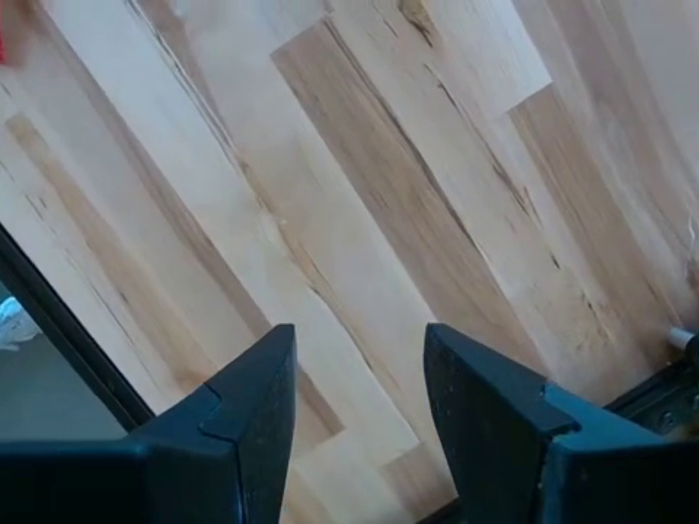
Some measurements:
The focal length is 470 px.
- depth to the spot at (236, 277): 283 mm.
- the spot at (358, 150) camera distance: 278 mm.
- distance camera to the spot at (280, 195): 277 mm.
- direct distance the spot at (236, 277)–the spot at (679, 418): 299 mm.
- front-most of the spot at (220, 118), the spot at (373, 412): The spot at (220, 118).
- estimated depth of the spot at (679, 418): 315 mm.
